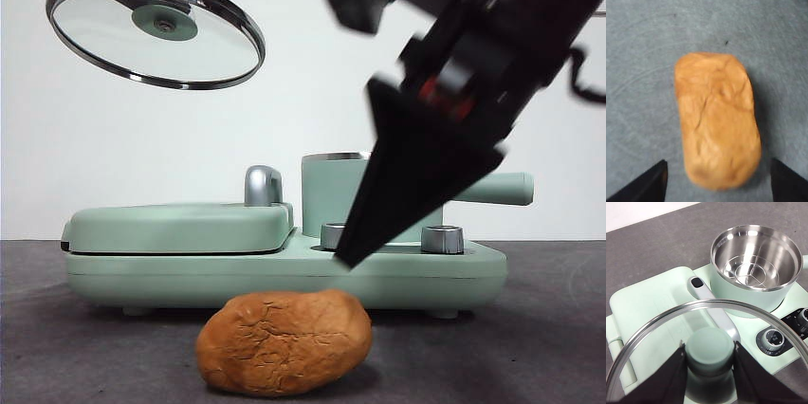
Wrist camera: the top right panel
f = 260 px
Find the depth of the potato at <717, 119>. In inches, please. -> 5.9 in.
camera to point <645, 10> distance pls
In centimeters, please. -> 22.7 cm.
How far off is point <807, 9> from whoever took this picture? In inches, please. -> 8.6 in.
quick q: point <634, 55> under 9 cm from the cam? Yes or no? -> No.
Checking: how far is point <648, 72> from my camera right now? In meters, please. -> 0.213 m.
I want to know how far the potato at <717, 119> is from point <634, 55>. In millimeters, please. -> 104 mm.
